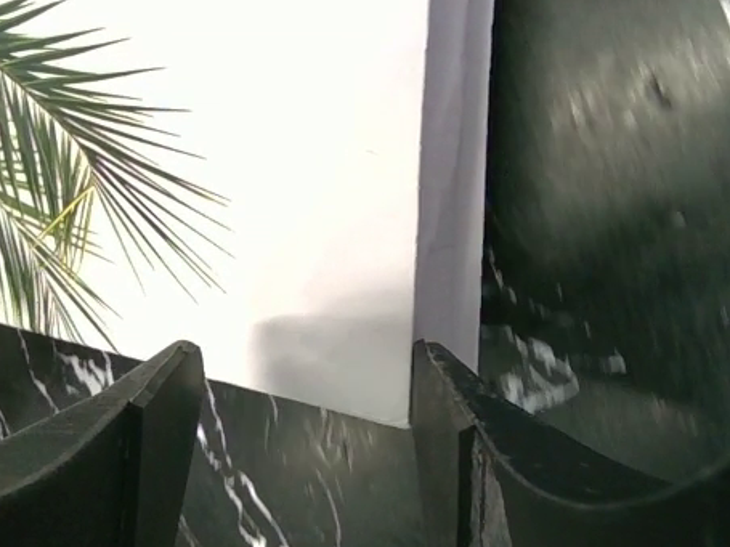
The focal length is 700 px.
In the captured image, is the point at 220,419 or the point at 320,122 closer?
the point at 320,122

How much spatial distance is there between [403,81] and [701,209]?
0.245 feet

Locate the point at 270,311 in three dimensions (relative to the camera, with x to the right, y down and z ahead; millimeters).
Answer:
(-24, 10, 173)

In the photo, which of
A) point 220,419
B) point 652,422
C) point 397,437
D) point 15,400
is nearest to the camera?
point 652,422

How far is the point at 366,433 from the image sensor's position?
219 mm

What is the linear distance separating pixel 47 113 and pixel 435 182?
0.121 m

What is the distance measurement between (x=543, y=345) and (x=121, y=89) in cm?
13.1

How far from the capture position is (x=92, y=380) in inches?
11.20

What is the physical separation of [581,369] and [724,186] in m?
0.056

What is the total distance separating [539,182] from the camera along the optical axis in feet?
0.581

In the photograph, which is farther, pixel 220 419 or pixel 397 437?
pixel 220 419

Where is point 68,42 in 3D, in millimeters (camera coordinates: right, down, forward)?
(-83, -64, 189)

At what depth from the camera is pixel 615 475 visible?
0.253ft

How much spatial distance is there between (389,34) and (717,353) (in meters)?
0.105

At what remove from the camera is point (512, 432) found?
0.093m

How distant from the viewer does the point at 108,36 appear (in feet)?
0.596

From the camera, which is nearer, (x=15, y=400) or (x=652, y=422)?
(x=652, y=422)

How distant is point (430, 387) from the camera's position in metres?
0.121

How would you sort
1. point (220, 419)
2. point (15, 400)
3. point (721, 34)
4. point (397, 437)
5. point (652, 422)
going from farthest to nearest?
point (15, 400) > point (220, 419) > point (397, 437) > point (652, 422) > point (721, 34)

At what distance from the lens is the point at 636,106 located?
16.3 centimetres

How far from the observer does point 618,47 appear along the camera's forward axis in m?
0.162

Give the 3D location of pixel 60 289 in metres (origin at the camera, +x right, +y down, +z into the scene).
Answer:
(-0.094, 0.005, 0.210)
